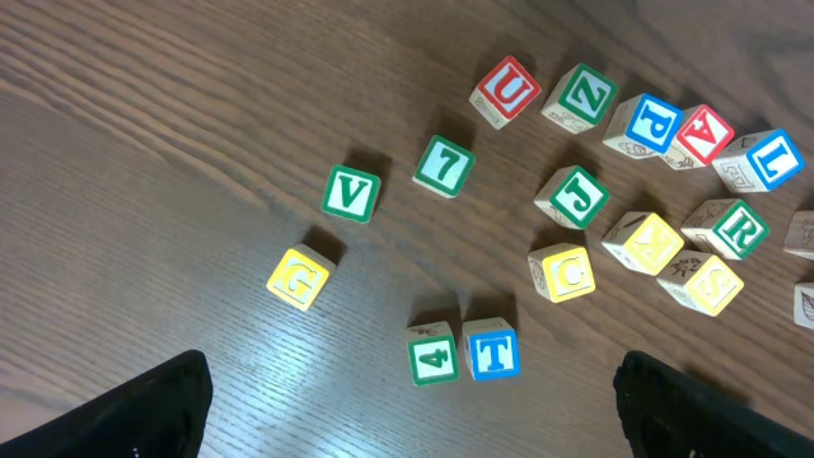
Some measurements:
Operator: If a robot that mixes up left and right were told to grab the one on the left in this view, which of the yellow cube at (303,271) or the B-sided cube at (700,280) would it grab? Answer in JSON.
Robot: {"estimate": "the B-sided cube"}
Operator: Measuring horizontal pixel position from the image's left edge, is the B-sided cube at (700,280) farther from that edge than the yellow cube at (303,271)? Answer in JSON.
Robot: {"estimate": "yes"}
